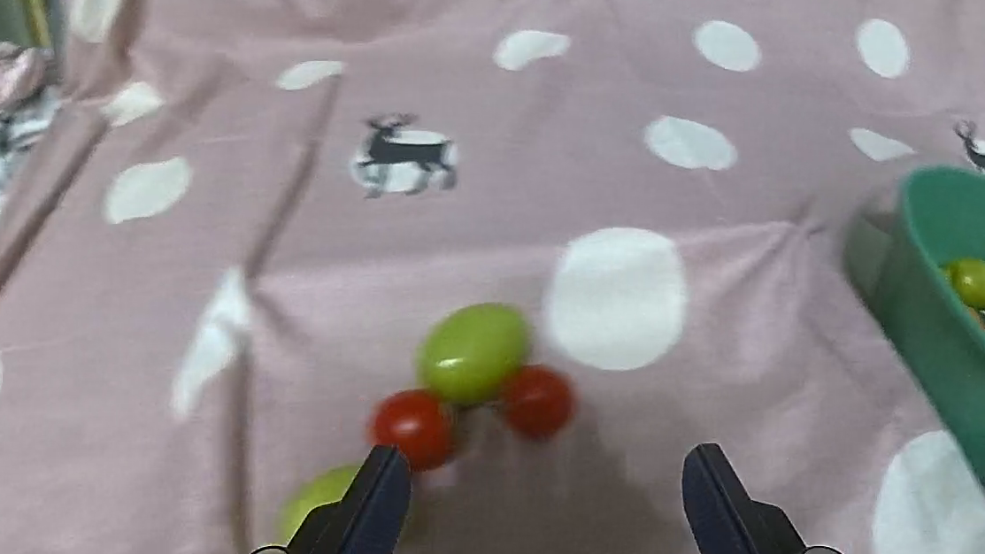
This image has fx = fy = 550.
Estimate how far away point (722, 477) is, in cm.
9.9
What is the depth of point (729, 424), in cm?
21.5
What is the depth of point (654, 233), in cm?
25.2
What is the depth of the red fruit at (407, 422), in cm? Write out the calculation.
Physical size ≈ 3.1 cm
Edges: (381, 403), (451, 454)
Size in pixels = √((451 − 381)² + (454 − 403)²) = 87 px
Depth = focal length × physical size ÷ size in pixels = 550 × 3.1 ÷ 87 = 19.6 cm
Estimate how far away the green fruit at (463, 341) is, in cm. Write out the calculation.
Physical size ≈ 3.2 cm
Edges: (441, 322), (506, 379)
Size in pixels = √((506 − 441)² + (379 − 322)²) = 86 px
Depth = focal length × physical size ÷ size in pixels = 550 × 3.2 ÷ 86 = 20.5 cm
